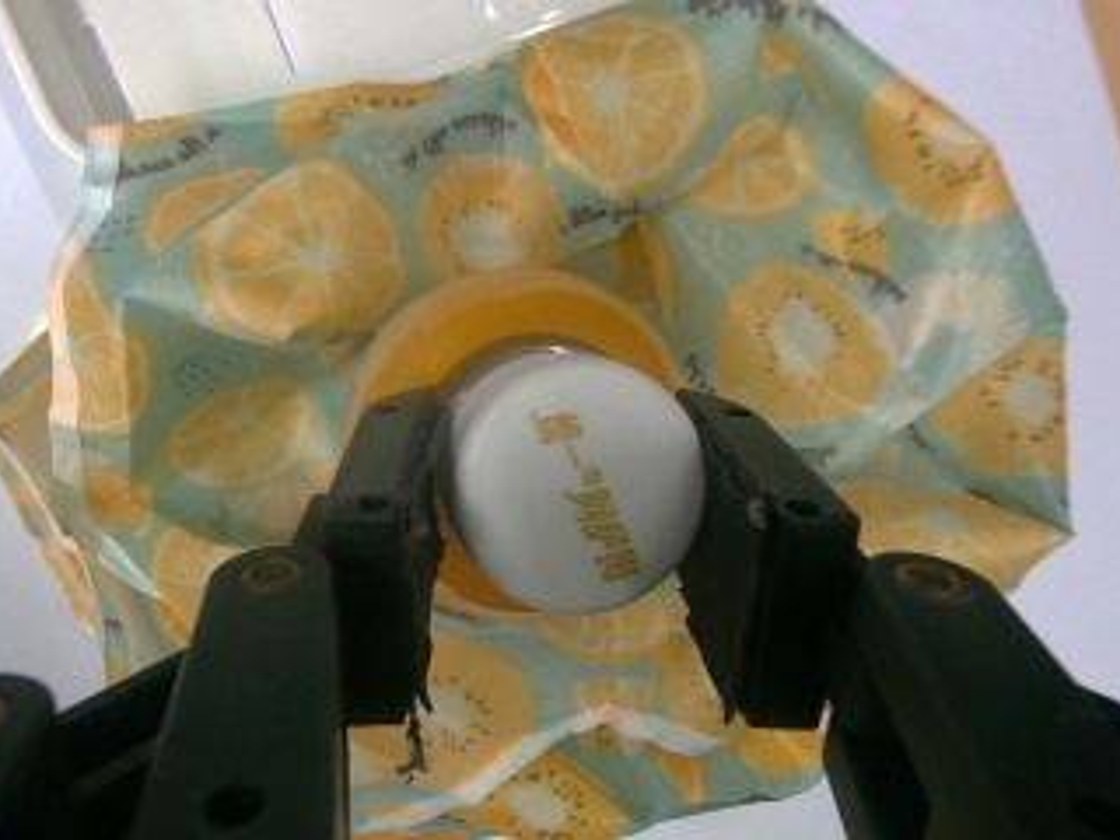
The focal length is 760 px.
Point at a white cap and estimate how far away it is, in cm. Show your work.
Pixel: (575, 481)
Endpoints: (446, 481), (701, 481)
Size in pixels = 701 - 446 = 255 px
Actual size ~ 3.1 cm
Distance = focal length * actual size / size in pixels = 760 * 3.1 / 255 = 9.2 cm
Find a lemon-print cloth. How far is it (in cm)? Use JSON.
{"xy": [694, 152], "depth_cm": 20.4}
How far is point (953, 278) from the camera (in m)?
0.196
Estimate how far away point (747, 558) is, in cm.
7.9
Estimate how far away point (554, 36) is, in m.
0.205
